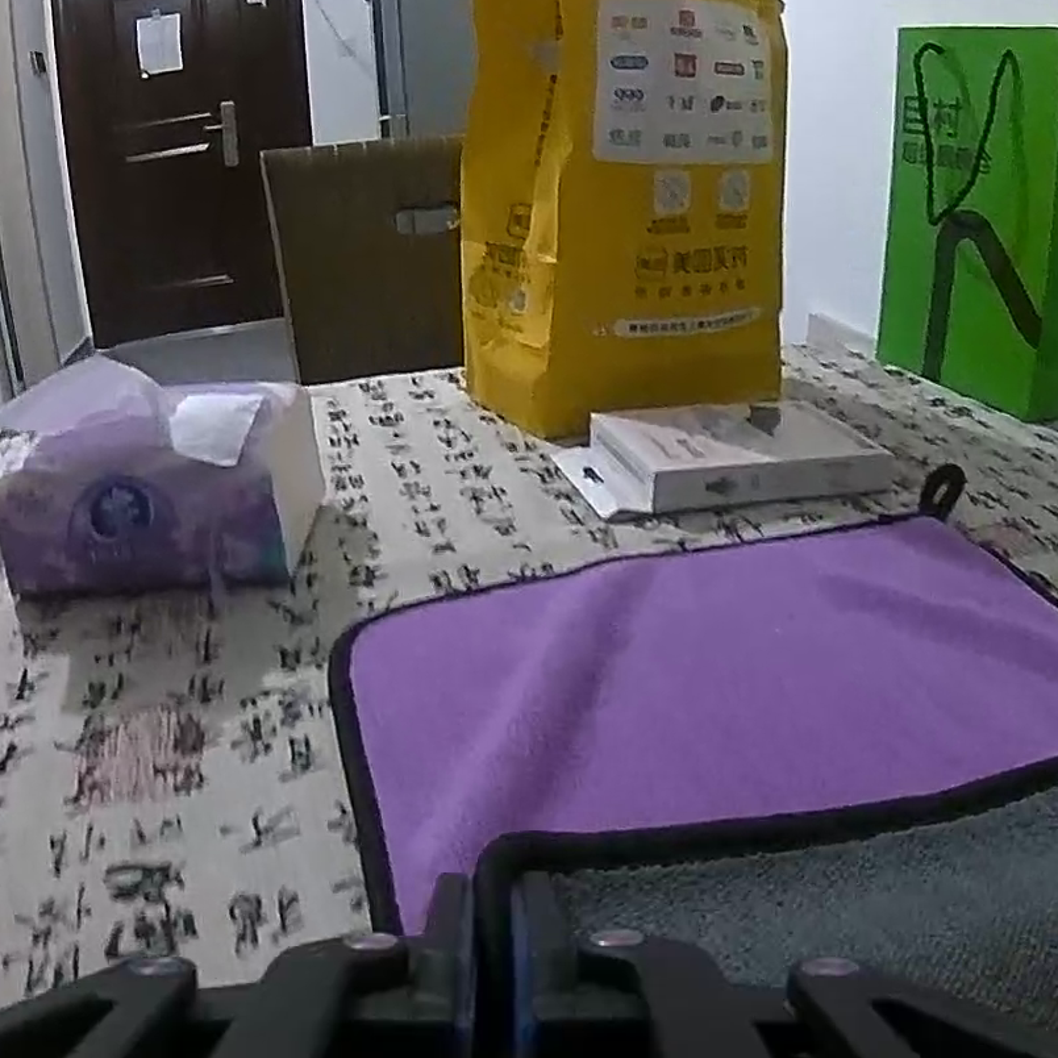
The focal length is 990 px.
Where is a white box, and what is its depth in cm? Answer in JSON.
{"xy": [744, 457], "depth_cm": 45.3}
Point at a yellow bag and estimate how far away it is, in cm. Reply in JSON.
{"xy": [632, 174], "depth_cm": 46.6}
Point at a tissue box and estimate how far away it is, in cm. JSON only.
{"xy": [165, 496], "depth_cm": 38.4}
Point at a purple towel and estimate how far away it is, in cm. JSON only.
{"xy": [711, 687], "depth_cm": 31.7}
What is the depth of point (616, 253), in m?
0.492
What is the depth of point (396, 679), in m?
0.331
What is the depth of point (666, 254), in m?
0.497
